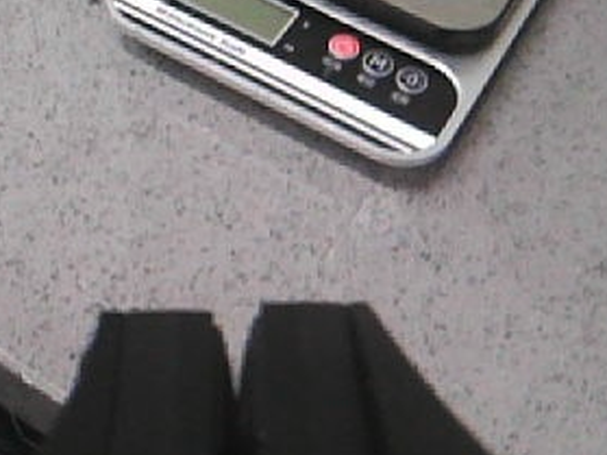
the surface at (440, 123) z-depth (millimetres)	395
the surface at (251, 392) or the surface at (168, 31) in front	surface at (251, 392)
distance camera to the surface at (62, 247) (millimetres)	368
